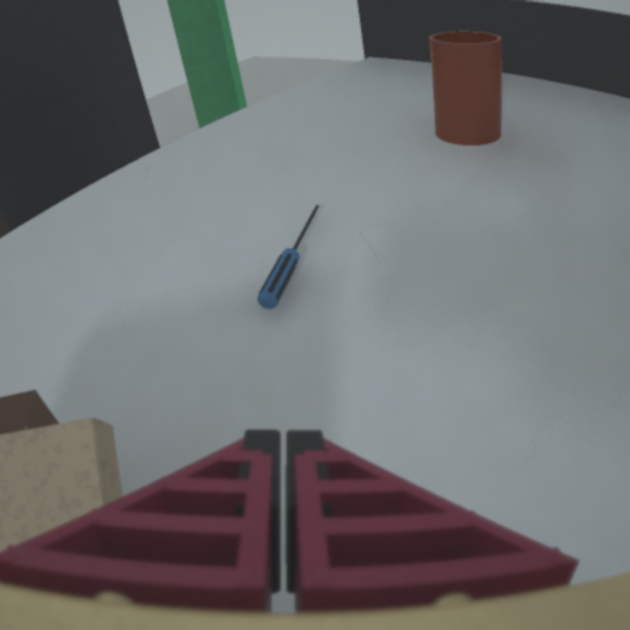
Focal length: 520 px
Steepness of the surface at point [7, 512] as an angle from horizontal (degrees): 29
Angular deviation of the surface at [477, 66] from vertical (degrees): 0
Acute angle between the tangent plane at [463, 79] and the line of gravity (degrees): 0
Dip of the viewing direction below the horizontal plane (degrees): 40
